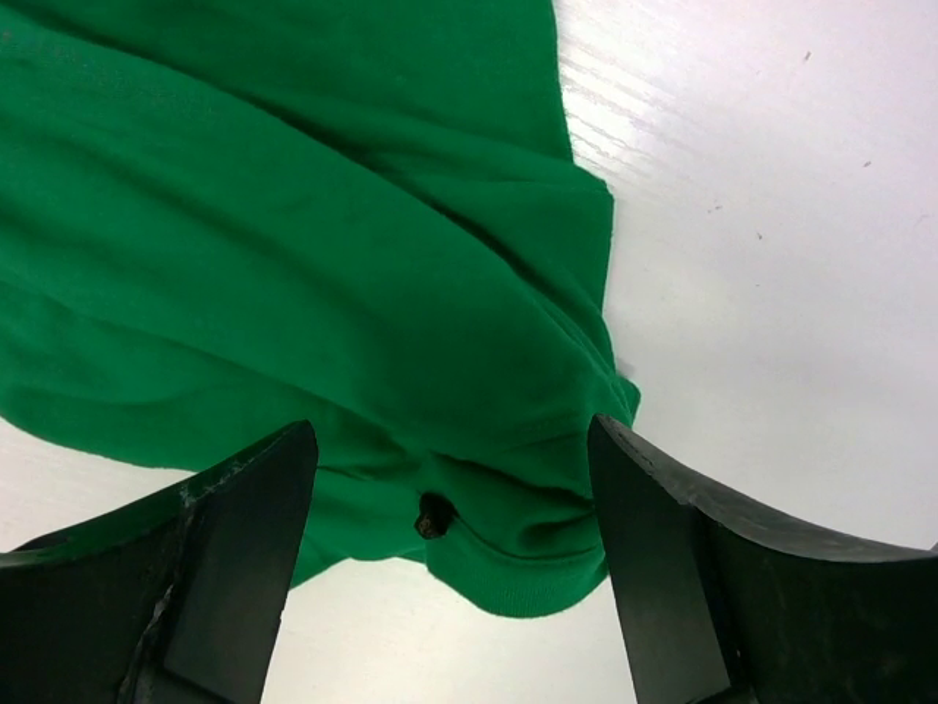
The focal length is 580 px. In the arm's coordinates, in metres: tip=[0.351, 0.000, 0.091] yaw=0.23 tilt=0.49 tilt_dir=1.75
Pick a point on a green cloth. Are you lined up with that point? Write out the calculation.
Green cloth: pixel (282, 211)
Where the gripper would land: (452, 396)
Error right in the picture ≈ -0.046 m
Error up in the picture ≈ 0.051 m
Picture right, in the arm's axes = (cos(yaw), sin(yaw)) = (cos(0.23), sin(0.23)) = (0.974, 0.228)
Picture up, in the arm's axes = (-sin(yaw), cos(yaw)) = (-0.228, 0.974)
Move = error right × picture right + error up × picture up = -0.046 × (0.974, 0.228) + 0.051 × (-0.228, 0.974) = (-0.056, 0.039) m
New position = tip + move = (0.351, 0.000) + (-0.056, 0.039) = (0.295, 0.039) m
Length of the move = √((-0.056)² + 0.039²) = 0.068 m
Lined up (within 0.02 m)? 0.068 ≥ 0.02, so no
